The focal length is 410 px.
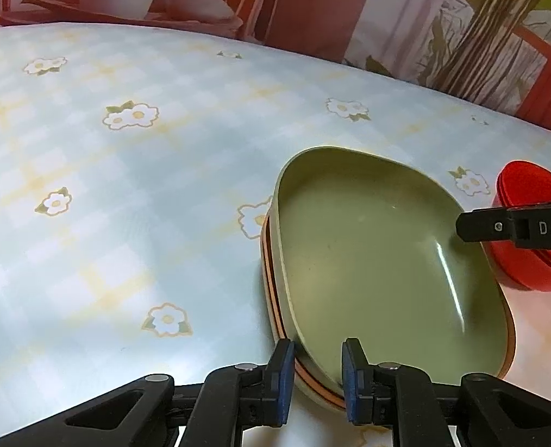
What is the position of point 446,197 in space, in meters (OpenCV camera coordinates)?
(0.104, -0.017, 0.235)

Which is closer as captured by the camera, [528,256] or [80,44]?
[528,256]

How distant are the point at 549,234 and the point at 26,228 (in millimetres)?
290

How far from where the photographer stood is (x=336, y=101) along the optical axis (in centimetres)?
39.1

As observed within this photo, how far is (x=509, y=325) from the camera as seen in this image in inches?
7.31

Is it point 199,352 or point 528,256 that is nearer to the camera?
point 199,352

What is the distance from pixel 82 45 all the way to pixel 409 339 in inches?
16.54

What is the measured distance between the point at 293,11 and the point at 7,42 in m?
0.37

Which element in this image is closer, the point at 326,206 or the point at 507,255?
the point at 326,206

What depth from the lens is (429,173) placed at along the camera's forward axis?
0.35 metres

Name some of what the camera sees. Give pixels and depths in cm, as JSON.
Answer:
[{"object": "orange plate", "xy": [277, 320], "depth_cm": 16.3}, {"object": "green squarish plate", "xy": [378, 260], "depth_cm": 21.5}]

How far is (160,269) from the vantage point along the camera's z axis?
0.23m

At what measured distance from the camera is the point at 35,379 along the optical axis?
17.1 cm

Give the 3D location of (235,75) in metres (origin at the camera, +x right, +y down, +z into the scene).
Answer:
(-0.042, -0.146, 0.383)

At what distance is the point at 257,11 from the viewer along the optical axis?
495 millimetres

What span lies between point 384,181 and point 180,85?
0.22 metres

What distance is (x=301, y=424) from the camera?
7.32 inches

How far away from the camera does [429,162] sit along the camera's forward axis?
359mm
